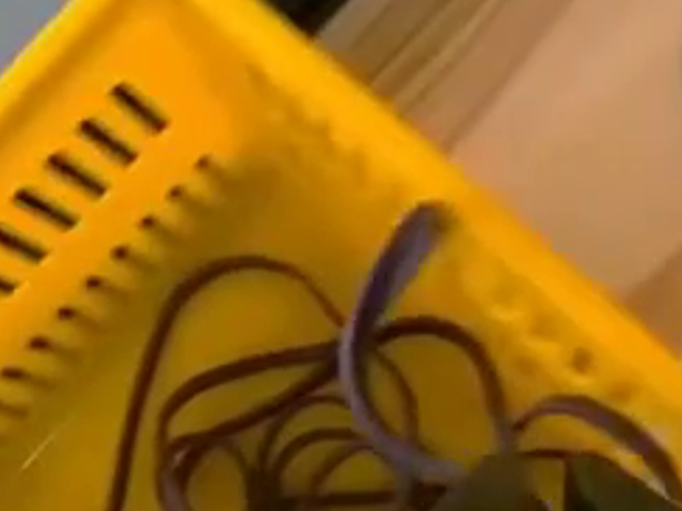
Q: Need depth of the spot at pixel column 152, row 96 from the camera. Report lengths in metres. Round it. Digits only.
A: 0.15
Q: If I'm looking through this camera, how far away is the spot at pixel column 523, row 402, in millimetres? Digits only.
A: 155
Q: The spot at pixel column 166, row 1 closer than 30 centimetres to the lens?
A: yes
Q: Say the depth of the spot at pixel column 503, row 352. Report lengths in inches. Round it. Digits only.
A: 6
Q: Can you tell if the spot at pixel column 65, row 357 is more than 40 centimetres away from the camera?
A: no
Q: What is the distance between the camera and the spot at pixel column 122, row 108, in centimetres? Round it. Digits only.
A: 15
